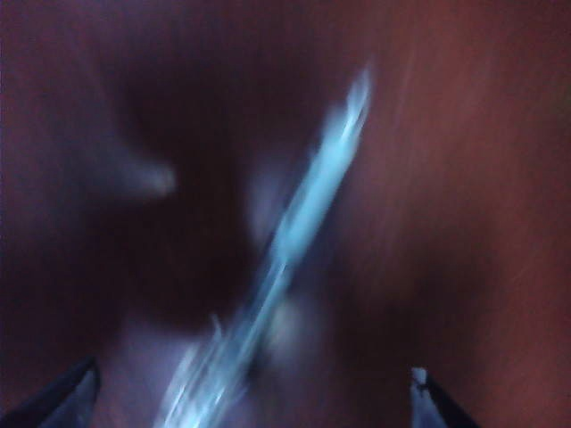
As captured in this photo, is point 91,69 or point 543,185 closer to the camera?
point 91,69

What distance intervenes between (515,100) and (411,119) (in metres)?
0.036

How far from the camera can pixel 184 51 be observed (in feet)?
0.396

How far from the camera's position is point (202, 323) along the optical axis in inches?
5.07

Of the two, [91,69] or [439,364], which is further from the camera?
[439,364]

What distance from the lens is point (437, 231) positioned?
0.136 m

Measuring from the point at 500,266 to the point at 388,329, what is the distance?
0.146 feet

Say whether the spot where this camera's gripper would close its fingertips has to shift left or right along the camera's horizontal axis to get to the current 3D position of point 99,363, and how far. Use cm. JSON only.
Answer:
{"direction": "left", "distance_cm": 5.1}

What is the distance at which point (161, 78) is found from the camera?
0.121 metres

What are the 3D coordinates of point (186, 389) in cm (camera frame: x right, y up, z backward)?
(-3.4, -5.6, -13.0)

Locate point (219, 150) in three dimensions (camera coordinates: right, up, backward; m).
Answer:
(-0.023, 0.020, -0.125)

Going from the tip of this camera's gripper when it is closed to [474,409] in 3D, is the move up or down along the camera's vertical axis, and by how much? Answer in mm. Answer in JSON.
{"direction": "down", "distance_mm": 31}

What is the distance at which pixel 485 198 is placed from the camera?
0.450 ft

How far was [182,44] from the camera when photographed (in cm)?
12.0

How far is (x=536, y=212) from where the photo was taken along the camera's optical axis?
14.0cm

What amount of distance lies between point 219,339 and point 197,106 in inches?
2.88

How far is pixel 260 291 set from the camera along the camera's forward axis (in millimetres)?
130

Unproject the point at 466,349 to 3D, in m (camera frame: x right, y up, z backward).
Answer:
(0.060, -0.046, -0.141)

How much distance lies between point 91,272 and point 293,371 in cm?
7.1

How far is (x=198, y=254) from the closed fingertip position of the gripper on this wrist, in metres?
0.046

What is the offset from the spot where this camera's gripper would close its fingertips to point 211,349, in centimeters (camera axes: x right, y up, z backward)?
(-1.7, -0.5, -3.5)

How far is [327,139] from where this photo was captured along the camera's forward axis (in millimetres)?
128

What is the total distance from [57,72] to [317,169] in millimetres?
81

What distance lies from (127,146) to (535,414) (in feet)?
0.552
